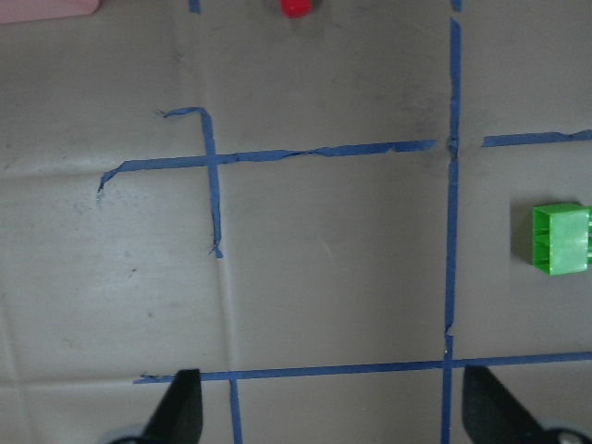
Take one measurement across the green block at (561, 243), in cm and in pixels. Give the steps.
Actual span: about 6.7 cm
Endpoints: (561, 204), (561, 274)
Span in the image = 274 - 204 = 70 px
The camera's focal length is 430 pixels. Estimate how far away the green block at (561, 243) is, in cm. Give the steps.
Depth = focal length * actual span / span in the image = 430 * 6.7 / 70 = 41.2 cm
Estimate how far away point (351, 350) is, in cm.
47.6
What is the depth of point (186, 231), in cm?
44.8
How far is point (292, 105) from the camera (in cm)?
41.6
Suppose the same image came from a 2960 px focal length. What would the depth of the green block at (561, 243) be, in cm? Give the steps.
Depth = focal length * actual span / span in the image = 2960 * 6.7 / 70 = 283.3 cm
